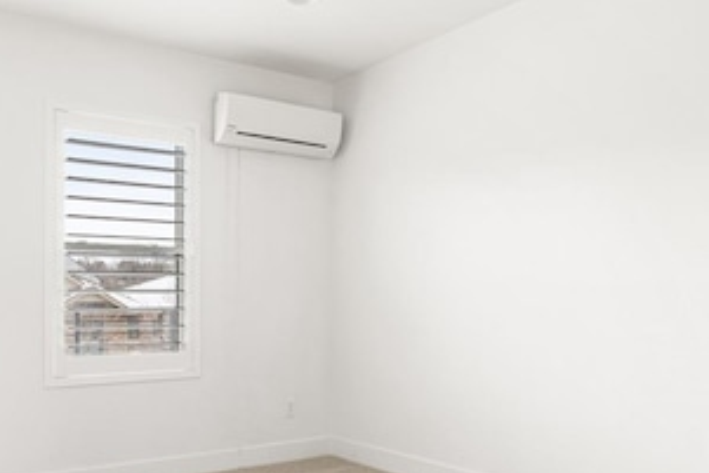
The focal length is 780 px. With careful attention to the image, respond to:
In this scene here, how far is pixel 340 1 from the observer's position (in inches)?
161

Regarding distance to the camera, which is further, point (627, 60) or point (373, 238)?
point (373, 238)

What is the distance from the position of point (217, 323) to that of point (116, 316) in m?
0.66

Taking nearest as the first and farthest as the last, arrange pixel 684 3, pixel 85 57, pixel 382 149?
pixel 684 3, pixel 85 57, pixel 382 149

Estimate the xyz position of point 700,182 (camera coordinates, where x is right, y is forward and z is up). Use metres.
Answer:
(1.42, 3.46, 0.22)

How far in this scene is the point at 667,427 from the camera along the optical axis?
3.51 meters

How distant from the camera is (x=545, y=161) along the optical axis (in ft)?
13.4

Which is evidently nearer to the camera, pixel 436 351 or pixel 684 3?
pixel 684 3

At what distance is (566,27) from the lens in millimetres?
4009

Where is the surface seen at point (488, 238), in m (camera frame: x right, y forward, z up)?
(0.71, 4.33, -0.02)

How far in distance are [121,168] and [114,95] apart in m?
0.42

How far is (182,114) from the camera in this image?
465 centimetres

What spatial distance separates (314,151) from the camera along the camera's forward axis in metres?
5.15

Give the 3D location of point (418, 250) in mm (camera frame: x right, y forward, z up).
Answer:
(362, 4731, -91)

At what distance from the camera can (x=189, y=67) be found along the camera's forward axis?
15.4 ft

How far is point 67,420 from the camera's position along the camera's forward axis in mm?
4064

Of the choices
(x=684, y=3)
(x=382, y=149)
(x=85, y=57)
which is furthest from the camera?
(x=382, y=149)

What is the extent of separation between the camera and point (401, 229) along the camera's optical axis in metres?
4.85

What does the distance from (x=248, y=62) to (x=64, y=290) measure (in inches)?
74.2

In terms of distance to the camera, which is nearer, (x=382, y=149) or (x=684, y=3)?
(x=684, y=3)

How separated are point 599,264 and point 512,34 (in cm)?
132

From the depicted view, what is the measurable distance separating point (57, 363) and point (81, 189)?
984mm

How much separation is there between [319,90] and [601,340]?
2602 millimetres
